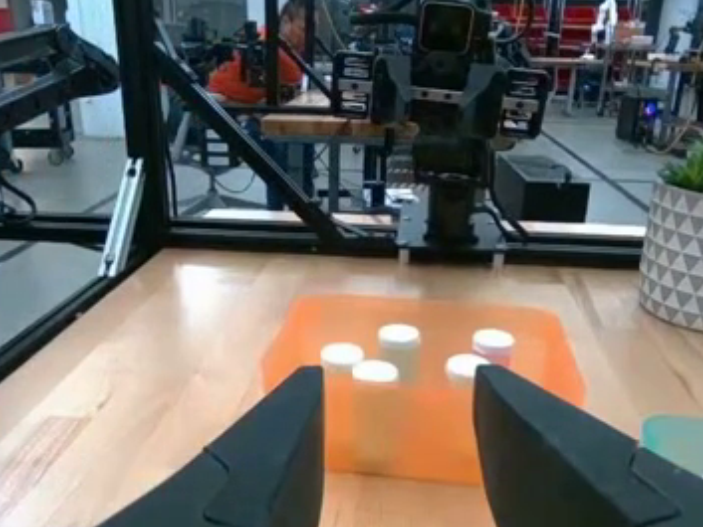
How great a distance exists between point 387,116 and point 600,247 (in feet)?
1.18

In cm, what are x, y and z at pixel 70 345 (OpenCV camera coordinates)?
(-23.7, 6.9, 53.9)

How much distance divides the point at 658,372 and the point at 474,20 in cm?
32.9

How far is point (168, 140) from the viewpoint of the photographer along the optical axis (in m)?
0.78

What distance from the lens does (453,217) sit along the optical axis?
748 mm

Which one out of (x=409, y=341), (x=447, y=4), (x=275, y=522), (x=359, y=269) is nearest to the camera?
(x=275, y=522)

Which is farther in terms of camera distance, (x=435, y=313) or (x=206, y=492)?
(x=435, y=313)

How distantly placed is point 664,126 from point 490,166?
15.979 ft

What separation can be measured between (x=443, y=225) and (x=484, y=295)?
0.12 meters

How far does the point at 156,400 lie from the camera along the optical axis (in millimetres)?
460

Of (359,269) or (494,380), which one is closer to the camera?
(494,380)

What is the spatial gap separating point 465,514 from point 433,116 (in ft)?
1.09

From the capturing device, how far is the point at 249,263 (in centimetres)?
74.3

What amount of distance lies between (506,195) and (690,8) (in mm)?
3466

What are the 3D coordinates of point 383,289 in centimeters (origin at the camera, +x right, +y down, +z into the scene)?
(3.3, 2.7, 67.2)

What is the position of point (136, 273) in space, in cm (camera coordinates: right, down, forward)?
(-23.4, 1.1, 70.0)

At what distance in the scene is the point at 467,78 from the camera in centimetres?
56.0

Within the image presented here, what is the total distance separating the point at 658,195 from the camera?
0.61 metres

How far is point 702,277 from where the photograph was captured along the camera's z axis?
0.57 meters

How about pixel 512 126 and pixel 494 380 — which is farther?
pixel 512 126

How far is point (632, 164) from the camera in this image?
445.5 centimetres

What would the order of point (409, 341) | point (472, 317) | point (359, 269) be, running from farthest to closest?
point (359, 269) → point (472, 317) → point (409, 341)

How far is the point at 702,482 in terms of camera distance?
0.07 m
